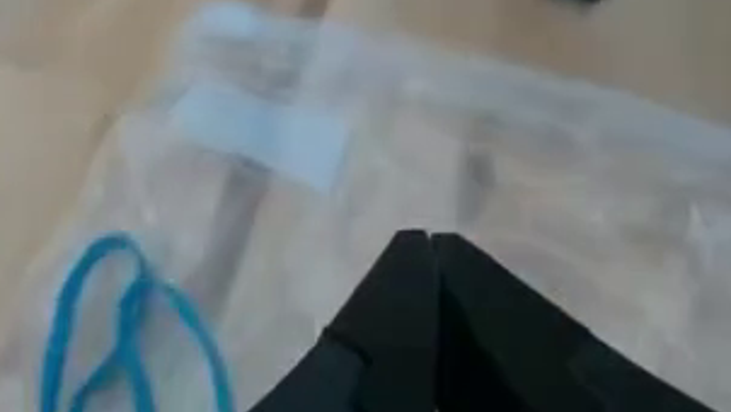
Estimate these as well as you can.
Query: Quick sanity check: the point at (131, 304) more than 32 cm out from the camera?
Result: No.
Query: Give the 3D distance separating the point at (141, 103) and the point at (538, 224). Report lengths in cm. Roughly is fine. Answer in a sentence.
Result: My estimate is 11 cm.
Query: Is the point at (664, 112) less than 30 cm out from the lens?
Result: Yes.
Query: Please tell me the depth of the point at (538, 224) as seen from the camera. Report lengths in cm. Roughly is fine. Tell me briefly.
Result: Maybe 19 cm.
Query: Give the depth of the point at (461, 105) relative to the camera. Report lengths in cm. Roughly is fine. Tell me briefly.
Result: Maybe 21 cm.
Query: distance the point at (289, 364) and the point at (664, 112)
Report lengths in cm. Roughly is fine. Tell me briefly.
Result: Estimated: 12 cm.
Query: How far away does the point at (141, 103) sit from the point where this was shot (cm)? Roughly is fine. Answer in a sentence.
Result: I'd say 21 cm.
